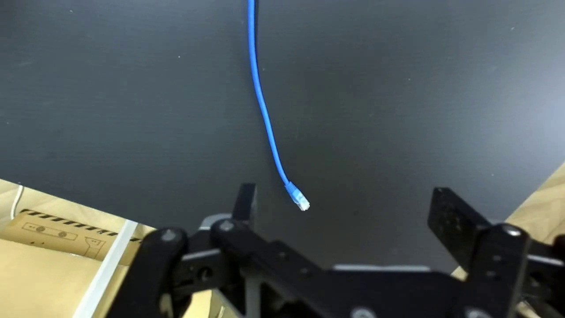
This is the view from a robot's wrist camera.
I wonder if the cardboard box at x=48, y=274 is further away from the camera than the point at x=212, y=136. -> Yes
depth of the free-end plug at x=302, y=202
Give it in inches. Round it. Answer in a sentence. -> The distance from the camera to the free-end plug at x=302, y=202 is 16 inches.
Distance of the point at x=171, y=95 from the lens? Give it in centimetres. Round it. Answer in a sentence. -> From the viewpoint of this photo, the point at x=171, y=95 is 33 centimetres away.
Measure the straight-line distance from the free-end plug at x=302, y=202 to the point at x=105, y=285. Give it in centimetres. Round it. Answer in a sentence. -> In the real scene, the free-end plug at x=302, y=202 and the point at x=105, y=285 are separated by 90 centimetres, point to point.
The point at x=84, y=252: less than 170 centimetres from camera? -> Yes
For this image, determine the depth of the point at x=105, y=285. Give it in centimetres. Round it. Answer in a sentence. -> Along the camera's viewing axis, the point at x=105, y=285 is 101 centimetres out.
